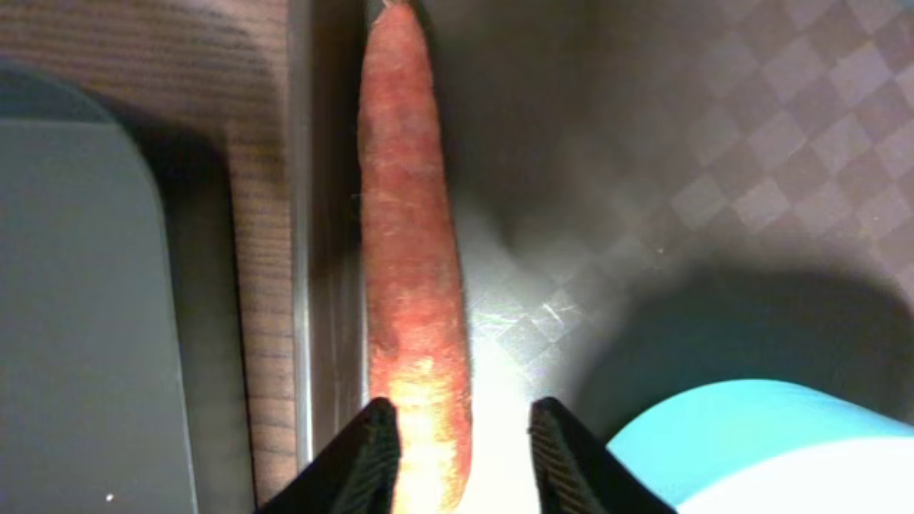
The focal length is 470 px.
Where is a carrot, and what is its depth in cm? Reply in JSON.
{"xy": [417, 326], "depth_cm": 10.7}
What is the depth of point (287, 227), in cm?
12.7
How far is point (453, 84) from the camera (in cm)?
11.7
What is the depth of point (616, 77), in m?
0.12
